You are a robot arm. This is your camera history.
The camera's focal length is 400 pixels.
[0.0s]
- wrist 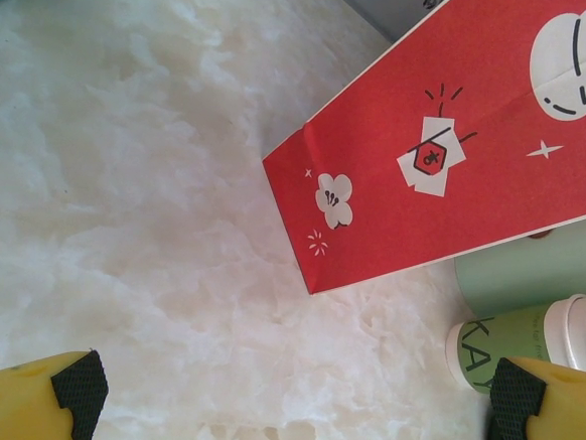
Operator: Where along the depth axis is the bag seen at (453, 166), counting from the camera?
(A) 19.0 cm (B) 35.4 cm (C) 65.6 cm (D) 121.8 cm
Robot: A
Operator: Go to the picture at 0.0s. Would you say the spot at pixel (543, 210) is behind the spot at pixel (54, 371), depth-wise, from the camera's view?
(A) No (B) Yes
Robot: B
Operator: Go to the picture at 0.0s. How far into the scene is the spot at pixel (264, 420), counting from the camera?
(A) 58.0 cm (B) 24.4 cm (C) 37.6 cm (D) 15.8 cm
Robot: B
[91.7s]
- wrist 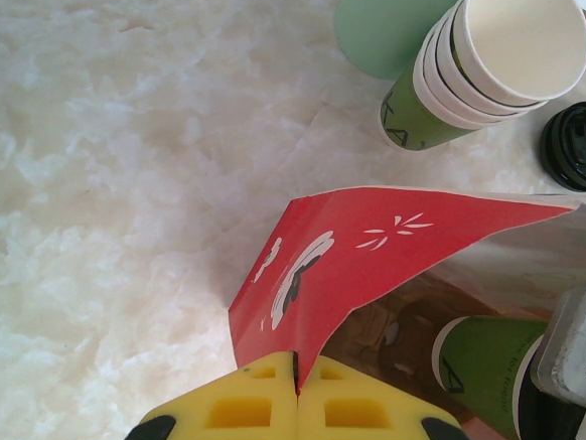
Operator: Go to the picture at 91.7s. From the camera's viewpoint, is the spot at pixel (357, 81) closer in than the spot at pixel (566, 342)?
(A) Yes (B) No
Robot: B
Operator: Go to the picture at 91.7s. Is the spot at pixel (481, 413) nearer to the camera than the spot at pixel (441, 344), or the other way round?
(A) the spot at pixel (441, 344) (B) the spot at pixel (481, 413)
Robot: B
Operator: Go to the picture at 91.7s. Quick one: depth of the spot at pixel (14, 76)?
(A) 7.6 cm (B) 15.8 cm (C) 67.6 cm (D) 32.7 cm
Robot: D
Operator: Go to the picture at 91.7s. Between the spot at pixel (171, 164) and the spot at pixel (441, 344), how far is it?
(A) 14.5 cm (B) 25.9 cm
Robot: B
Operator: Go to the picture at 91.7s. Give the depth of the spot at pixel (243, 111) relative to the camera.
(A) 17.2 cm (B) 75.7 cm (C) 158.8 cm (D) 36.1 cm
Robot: D
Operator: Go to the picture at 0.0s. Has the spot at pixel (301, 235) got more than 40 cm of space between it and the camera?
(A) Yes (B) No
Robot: B
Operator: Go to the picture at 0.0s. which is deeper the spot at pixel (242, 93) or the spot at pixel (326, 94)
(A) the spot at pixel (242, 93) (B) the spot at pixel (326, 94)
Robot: B
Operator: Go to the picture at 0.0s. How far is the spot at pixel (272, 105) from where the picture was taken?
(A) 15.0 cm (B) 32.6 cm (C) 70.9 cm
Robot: B
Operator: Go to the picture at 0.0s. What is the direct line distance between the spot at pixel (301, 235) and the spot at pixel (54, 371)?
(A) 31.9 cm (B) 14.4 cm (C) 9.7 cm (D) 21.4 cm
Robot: D
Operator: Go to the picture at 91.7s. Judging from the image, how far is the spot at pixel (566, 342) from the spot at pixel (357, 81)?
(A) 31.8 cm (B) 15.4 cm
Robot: A
